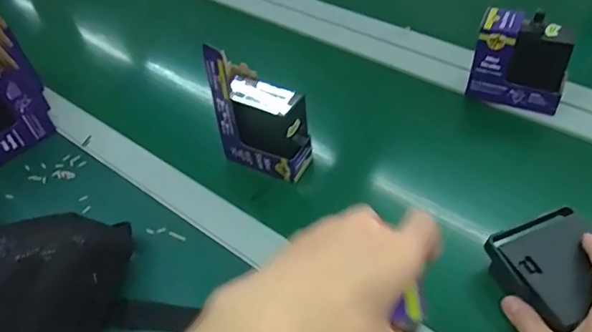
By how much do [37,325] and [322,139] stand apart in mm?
1010

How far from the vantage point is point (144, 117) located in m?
2.098

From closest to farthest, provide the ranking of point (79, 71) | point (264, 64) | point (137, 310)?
point (137, 310) → point (264, 64) → point (79, 71)

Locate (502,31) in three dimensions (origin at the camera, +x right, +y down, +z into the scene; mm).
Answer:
(228, -148, 538)

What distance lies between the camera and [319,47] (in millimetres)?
1237

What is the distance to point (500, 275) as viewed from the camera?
1.444 ft

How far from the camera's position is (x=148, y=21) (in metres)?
1.773

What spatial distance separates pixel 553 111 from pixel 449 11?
2.334ft

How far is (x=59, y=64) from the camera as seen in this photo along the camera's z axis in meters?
1.815

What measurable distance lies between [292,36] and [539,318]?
987 millimetres

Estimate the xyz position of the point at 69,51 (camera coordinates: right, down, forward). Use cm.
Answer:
(-83.2, -42.1, 179.7)

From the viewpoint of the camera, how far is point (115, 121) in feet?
6.898

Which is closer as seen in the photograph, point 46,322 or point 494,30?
point 46,322

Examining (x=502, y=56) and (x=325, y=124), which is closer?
(x=502, y=56)

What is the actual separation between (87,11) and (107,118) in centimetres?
51.7

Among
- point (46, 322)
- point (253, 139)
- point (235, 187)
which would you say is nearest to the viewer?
point (46, 322)

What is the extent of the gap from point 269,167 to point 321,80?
2.510 ft

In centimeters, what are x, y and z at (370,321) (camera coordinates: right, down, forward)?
(4.1, 8.5, 26.6)

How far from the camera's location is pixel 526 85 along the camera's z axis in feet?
1.861

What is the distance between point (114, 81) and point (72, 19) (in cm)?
30.4

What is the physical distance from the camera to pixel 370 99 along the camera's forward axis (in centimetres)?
125.8

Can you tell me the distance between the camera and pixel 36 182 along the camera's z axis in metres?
0.578
